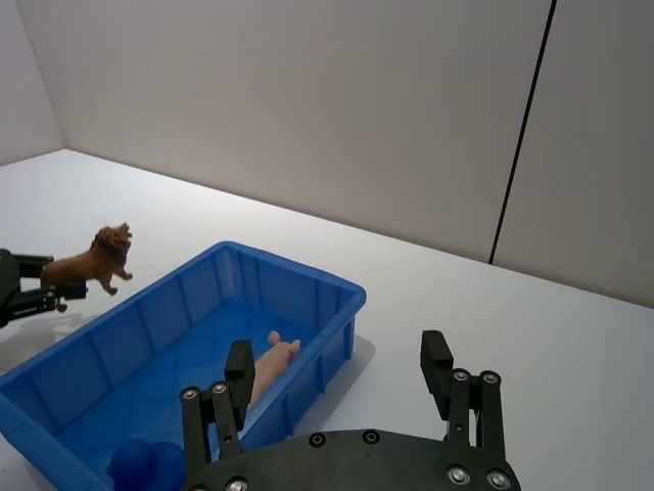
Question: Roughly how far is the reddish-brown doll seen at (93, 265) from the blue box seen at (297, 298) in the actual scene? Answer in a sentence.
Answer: The blue box seen at (297, 298) lies at a distance from the reddish-brown doll seen at (93, 265) of about 202 mm.

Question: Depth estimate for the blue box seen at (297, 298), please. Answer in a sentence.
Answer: Measured from the camera, the blue box seen at (297, 298) is 408 mm away.

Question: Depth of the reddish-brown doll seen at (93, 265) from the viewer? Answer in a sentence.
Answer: Along the camera's viewing axis, the reddish-brown doll seen at (93, 265) is 390 mm out.

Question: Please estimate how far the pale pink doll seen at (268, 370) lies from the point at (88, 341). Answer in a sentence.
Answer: The pale pink doll seen at (268, 370) and the point at (88, 341) are 149 mm apart.

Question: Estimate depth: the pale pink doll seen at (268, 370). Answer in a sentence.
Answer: The estimated depth of the pale pink doll seen at (268, 370) from the camera is 316 mm.

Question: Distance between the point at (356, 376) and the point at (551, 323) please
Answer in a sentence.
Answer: The real-world distance between the point at (356, 376) and the point at (551, 323) is approximately 224 mm.

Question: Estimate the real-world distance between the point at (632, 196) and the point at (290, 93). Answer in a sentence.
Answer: The point at (632, 196) and the point at (290, 93) are 434 mm apart.

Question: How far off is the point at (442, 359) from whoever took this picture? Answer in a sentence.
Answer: Measured from the camera, the point at (442, 359) is 152 mm away.

